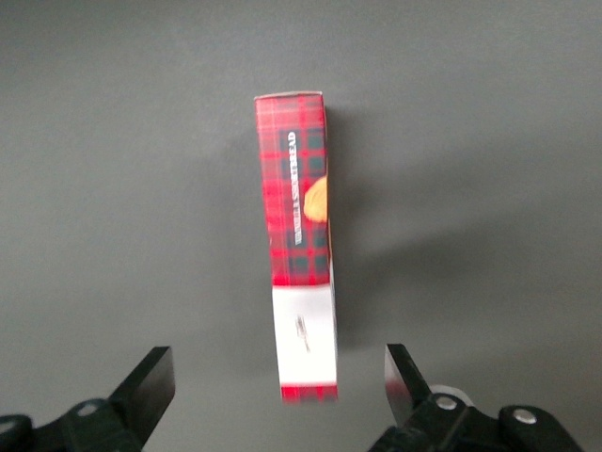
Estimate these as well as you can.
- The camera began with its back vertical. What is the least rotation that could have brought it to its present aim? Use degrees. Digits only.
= 76
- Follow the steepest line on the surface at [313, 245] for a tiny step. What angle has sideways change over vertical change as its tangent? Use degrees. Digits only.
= 88
